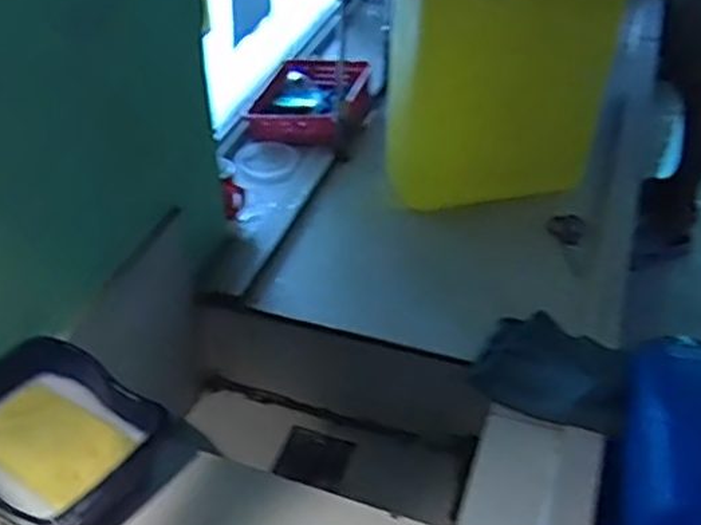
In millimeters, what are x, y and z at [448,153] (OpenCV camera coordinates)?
(177, -201, 1517)

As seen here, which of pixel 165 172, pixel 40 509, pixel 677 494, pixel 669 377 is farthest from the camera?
pixel 165 172

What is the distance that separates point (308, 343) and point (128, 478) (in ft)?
1.752

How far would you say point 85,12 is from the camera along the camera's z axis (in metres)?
0.949

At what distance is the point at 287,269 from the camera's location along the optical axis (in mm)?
1279

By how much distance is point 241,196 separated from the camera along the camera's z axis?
4.405ft

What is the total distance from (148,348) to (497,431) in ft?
1.721

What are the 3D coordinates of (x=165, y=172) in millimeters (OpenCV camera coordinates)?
(-270, -131, 1131)

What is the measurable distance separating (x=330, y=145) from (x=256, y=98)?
211 mm

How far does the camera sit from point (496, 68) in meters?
1.359

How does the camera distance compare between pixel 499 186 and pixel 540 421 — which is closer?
pixel 540 421

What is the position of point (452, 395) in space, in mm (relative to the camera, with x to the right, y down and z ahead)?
(148, 199, 1179)

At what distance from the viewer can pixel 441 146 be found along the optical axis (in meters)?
1.504

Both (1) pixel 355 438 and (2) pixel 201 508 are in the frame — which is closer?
(2) pixel 201 508

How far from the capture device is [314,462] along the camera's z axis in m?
1.252

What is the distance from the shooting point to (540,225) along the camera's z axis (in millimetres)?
1377

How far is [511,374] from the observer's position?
3.515ft

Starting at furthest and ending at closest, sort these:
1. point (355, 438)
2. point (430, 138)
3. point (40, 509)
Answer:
point (430, 138) > point (355, 438) > point (40, 509)

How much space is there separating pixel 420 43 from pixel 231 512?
87.2 cm

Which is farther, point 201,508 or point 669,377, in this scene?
point 669,377

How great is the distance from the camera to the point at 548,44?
1318mm

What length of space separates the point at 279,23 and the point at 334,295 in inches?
39.88

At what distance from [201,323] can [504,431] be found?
50.4 cm
